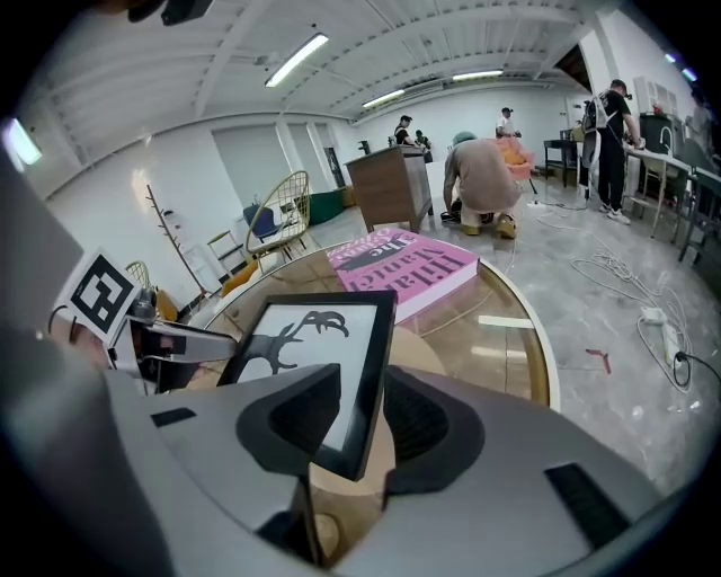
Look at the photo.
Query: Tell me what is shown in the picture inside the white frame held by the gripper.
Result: The frame is actually black, and it shows a dark, branch-like shape on a white background.
Query: Which of the spot at pixel column 508, row 383 and the spot at pixel column 425, row 219 is the camera farther from?
Result: the spot at pixel column 425, row 219
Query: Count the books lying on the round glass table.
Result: There is one book on the table.
Query: Find the difference in distance from the camera, the spot at pixel column 310, row 127 versus the spot at pixel column 279, row 342. (Unit: inches) A rough figure will do.
Result: approximately 129 inches
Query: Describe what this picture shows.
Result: A gripper holds a black picture frame over a round glass table with a pink book on it, in a white room where several people are busy among chairs, desks and loose cables.
Query: How much distance separates the camera from the pink book @ column 410, row 271? (Unit: inches) A rough figure will do.
Result: approximately 8 inches
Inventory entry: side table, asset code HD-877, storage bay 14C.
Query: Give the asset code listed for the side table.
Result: HD-877
